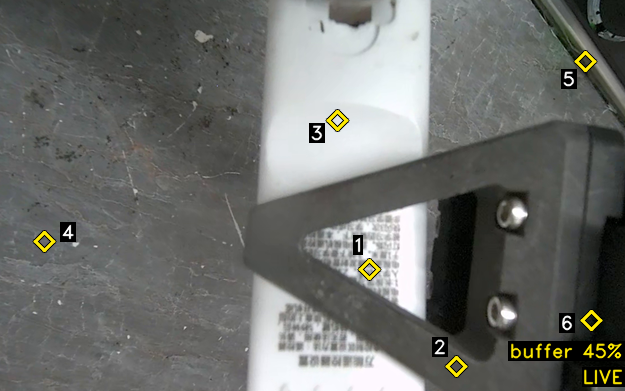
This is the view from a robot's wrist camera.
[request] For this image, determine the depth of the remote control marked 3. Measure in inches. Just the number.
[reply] 4.0
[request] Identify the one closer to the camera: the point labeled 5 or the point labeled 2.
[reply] point labeled 2
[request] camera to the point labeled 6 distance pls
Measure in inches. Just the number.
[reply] 3.1
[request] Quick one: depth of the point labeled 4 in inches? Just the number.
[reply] 14.6
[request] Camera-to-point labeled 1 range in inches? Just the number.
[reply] 4.0
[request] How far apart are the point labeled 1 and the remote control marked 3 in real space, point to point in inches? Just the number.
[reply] 1.5
